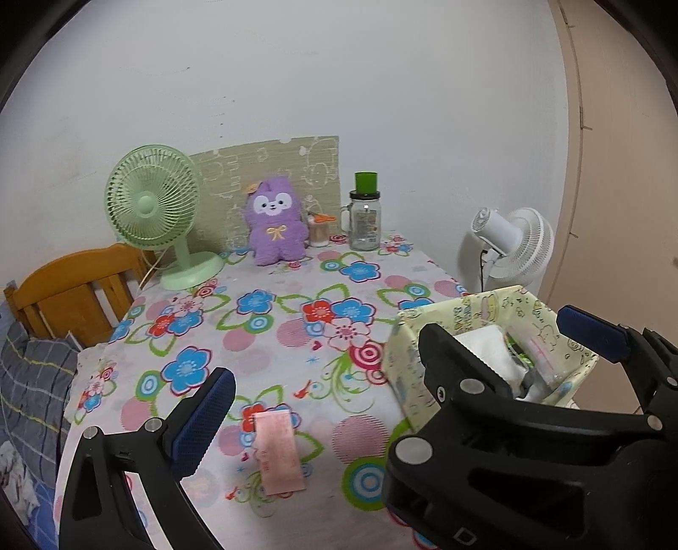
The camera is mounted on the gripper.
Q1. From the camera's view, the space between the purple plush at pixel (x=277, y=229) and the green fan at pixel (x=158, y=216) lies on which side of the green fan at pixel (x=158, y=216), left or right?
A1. right

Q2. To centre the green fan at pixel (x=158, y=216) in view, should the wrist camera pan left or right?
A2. left

